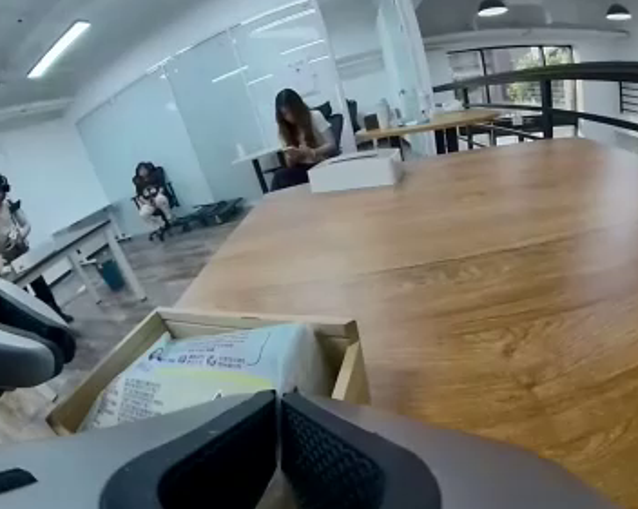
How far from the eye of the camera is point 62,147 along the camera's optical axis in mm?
3079

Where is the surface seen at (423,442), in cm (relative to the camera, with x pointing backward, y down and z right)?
(-7.4, 5.8, 3.4)

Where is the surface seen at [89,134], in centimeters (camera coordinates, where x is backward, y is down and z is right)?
(-329.2, -198.6, -364.3)

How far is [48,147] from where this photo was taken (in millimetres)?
2845

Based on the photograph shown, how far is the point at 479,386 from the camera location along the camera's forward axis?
0.165 m

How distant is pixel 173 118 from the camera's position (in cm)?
317.1

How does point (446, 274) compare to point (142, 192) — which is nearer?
point (446, 274)

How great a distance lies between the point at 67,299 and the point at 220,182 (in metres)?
2.512

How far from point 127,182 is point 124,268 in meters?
2.661

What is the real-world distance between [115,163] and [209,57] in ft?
7.495

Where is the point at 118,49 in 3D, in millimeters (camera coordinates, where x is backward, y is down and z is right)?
(-2642, -2898, -2670)

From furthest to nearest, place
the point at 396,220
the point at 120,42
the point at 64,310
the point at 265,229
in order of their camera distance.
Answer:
the point at 120,42 → the point at 64,310 → the point at 265,229 → the point at 396,220

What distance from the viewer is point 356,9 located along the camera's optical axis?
2622 mm

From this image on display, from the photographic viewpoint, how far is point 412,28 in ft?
8.273

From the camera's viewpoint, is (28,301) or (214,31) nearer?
(28,301)

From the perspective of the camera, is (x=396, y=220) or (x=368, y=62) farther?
(x=368, y=62)

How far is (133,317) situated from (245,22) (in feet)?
11.157

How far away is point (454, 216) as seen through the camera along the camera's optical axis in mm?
389

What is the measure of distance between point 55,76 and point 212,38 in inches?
104.73

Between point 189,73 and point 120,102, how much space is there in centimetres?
124.9

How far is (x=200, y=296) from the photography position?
35.7cm

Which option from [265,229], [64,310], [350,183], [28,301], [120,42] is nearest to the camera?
[28,301]

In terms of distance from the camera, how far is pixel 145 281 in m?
2.326
